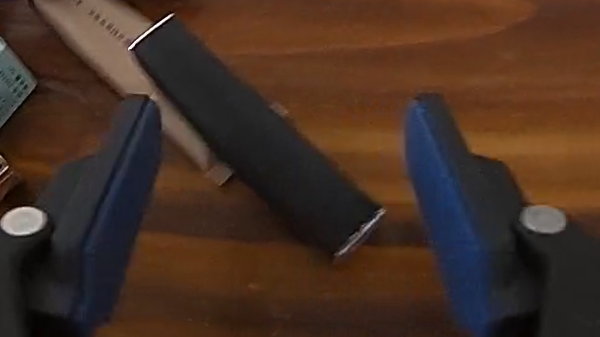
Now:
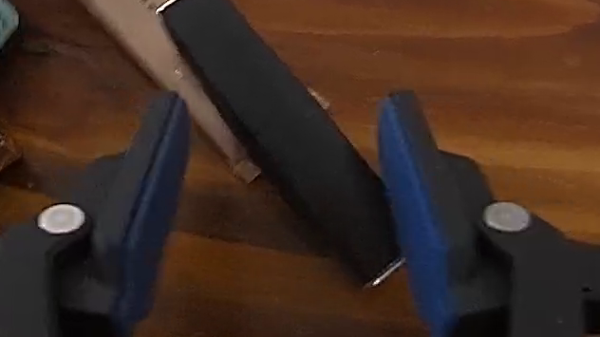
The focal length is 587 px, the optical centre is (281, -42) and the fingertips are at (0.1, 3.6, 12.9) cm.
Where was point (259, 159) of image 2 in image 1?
[231, 164]
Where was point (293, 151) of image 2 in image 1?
[259, 155]
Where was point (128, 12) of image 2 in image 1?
[108, 49]
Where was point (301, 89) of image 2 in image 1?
[260, 101]
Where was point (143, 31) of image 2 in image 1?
[121, 64]
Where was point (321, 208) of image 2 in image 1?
[289, 203]
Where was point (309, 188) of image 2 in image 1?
[276, 186]
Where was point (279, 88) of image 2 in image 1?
[239, 101]
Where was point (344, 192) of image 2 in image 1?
[309, 188]
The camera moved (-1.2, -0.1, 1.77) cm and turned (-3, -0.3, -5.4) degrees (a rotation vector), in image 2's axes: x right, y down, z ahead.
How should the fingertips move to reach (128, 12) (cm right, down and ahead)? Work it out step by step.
Same point in image 1: (108, 49)
Lens distortion: too large to triangulate
Depth by eye: about 16.3 cm
Right of the camera: about -4.4 cm
Down from the camera: about 1.6 cm
From the fingertips = (right, down, depth) - fingertips = (-4.4, 1.6, 16.3) - (0.1, 3.6, 12.9) = (-4.5, -2.0, 3.4) cm
If I closed now, would that point be between the fingertips? no
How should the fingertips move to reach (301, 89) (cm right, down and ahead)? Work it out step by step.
Same point in image 1: (260, 101)
Lens distortion: small
Without the rotation = (260, 101) rotated by (3, 0.3, 5.4) degrees = (252, 66)
Parallax in x = 252 - 301 = -49 px
Pixels from centre = 252 - 281 = -29 px
Depth = (focal length * move right - pixels from centre * move ahead) / parallax = (587 * (-1.2) - (-29) * 1.77) / (-49) = (-704.4 - (-51.33)) / (-49) = -653.07 / (-49) = 13.3 cm
Right of the camera = (x - centre x) * depth / focal length = (301 - 281) * 13.3 / 587 = 0.5 cm
Down from the camera = (y - centre y) * depth / focal length = (89 - (-42)) * 13.3 / 587 = 3.0 cm
From the fingertips = (right, down, depth) - fingertips = (0.5, 3.0, 13.3) - (0.1, 3.6, 12.9) = (0.4, -0.6, 0.4) cm
If I closed now, would that point be between the fingertips? maybe
